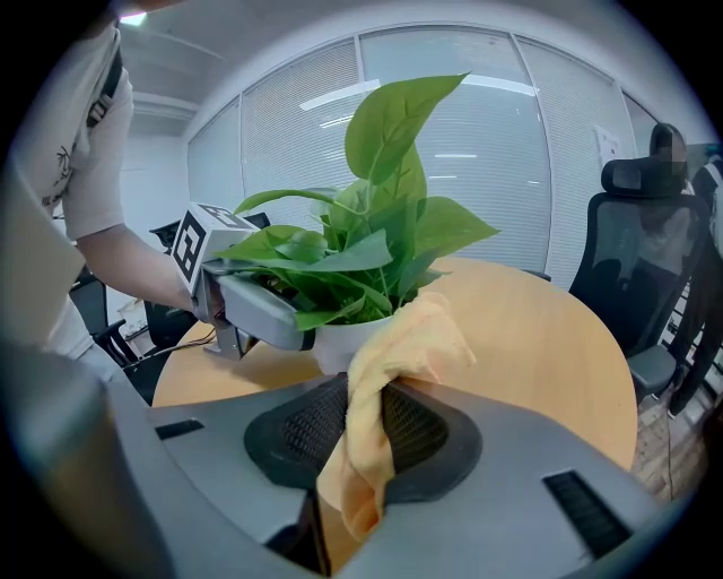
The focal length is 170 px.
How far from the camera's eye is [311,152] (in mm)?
936

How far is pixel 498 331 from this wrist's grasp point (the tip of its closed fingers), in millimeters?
247

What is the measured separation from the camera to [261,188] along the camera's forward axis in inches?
43.85

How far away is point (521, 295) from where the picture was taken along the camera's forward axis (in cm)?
31.9

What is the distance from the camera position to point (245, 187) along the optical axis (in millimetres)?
1142

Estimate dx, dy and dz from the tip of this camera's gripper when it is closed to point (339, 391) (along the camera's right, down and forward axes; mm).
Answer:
(-8, 8, -15)

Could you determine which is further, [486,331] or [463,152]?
[463,152]

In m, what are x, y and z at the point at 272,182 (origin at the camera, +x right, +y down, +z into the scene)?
(-0.688, -0.797, 1.077)

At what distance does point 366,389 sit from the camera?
0.095 m

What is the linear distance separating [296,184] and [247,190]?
0.518m

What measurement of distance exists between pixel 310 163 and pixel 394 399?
51.80 inches

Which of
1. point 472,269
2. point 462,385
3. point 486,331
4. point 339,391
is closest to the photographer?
point 339,391

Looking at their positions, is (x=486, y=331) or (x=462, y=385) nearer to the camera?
(x=462, y=385)

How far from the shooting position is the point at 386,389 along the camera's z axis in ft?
0.311

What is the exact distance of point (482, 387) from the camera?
0.477 feet

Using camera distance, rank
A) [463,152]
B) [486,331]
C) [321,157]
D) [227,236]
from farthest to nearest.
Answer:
[321,157], [463,152], [486,331], [227,236]

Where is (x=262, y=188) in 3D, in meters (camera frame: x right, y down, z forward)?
(-0.797, -0.786, 1.113)

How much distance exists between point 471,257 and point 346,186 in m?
0.888

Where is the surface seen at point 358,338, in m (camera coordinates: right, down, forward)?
(-0.004, 0.036, 0.119)

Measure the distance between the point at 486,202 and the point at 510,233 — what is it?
23.5 cm

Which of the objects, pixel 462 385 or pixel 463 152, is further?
pixel 463 152

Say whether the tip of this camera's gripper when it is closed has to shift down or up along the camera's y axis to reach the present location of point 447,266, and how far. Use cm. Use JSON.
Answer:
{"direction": "up", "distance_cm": 13.6}

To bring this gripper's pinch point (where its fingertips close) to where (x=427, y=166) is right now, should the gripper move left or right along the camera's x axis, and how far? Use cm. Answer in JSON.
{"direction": "right", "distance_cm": 36.5}

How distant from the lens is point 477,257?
3.012 ft

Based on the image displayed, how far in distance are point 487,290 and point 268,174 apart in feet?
4.989

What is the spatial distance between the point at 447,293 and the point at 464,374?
0.243 m

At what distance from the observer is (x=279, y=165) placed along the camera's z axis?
3.336 ft
